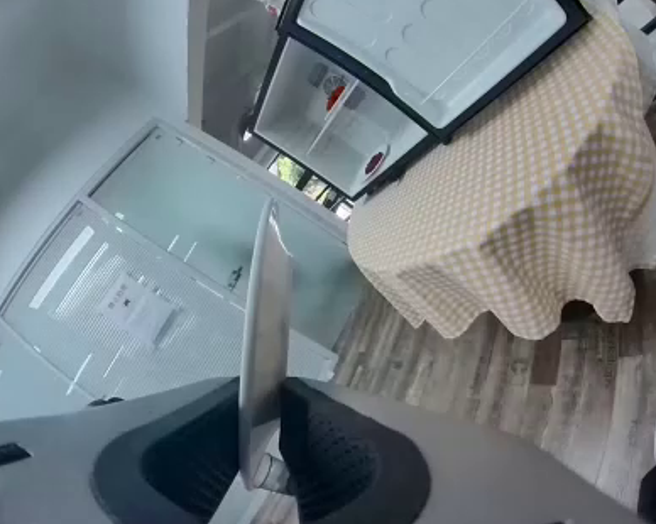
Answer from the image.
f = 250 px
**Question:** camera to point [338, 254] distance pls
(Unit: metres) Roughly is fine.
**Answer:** 2.3 m

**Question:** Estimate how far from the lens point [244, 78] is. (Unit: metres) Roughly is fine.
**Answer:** 3.8 m

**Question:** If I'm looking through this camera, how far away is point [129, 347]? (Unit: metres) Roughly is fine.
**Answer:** 1.3 m

